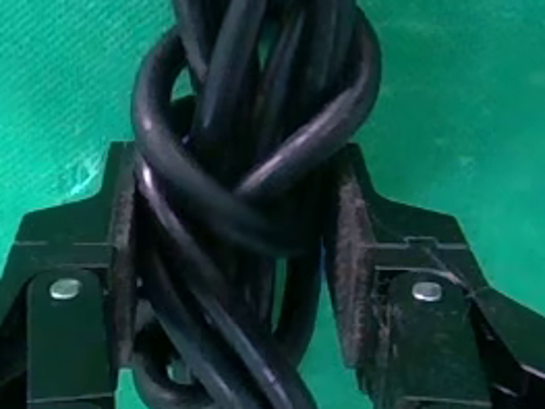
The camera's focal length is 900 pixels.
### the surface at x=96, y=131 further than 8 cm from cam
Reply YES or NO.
YES

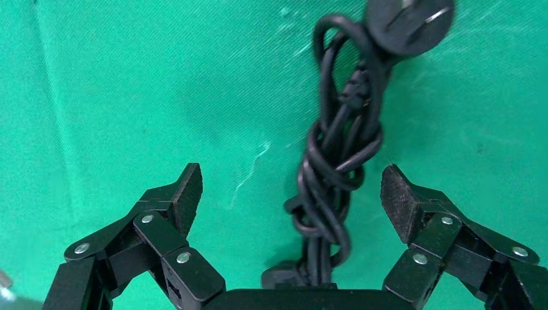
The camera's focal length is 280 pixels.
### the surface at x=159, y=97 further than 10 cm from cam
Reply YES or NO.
YES

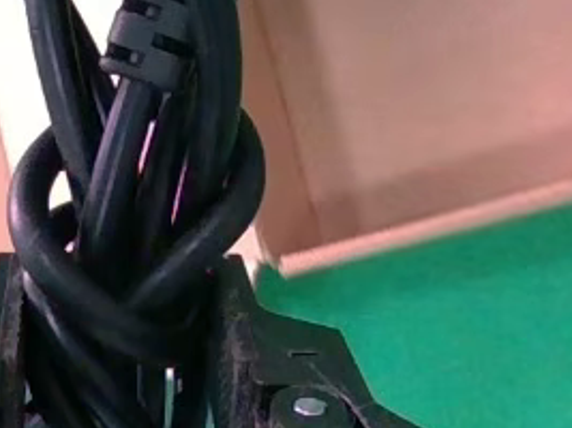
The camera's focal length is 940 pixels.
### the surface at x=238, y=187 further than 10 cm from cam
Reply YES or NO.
YES

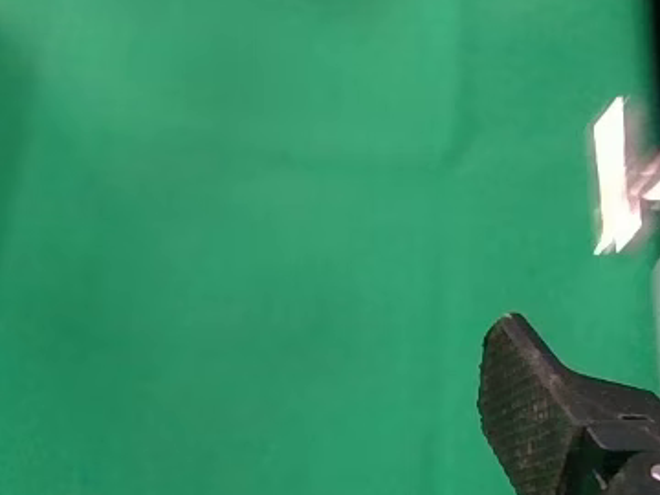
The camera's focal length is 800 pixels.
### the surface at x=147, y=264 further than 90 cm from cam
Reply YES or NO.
NO

